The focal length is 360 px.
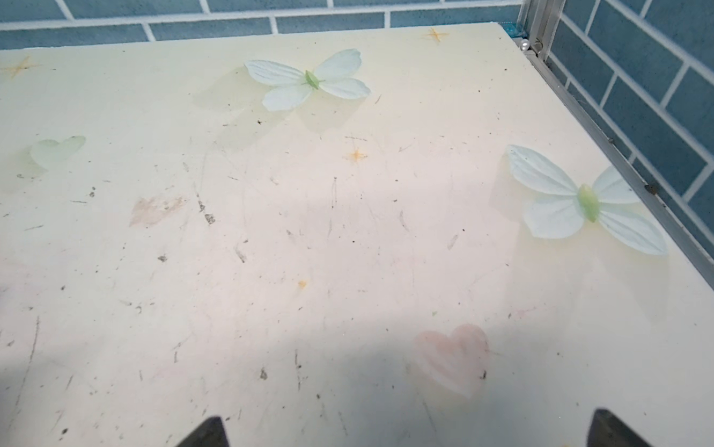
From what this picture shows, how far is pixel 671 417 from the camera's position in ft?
0.482

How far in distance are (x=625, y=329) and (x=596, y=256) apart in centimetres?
4.3

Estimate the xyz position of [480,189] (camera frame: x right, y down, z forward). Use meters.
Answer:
(0.086, -0.022, 0.239)

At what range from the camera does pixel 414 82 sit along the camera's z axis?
324 mm

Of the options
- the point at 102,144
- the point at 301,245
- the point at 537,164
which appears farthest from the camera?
the point at 102,144

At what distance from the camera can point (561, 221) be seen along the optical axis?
0.218 metres

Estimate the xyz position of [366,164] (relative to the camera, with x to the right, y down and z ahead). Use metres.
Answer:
(0.008, -0.039, 0.259)

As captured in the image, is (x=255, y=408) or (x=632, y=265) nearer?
(x=255, y=408)

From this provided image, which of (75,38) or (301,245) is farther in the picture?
(75,38)

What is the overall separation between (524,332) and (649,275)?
88 millimetres

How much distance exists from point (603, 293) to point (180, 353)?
221 millimetres

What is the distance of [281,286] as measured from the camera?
0.202 m

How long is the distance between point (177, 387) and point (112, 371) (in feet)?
0.105

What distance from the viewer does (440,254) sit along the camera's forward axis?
209 mm

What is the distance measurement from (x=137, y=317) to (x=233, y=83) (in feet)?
0.682

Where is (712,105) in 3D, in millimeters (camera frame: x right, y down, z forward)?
(260, -82, 233)

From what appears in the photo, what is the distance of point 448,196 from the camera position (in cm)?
23.7

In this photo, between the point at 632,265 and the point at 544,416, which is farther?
the point at 632,265

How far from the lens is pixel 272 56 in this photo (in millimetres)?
360

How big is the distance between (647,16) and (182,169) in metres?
0.387

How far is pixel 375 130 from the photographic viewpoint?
283mm

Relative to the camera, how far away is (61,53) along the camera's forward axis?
1.223ft

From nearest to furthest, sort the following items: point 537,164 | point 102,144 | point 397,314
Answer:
1. point 397,314
2. point 537,164
3. point 102,144
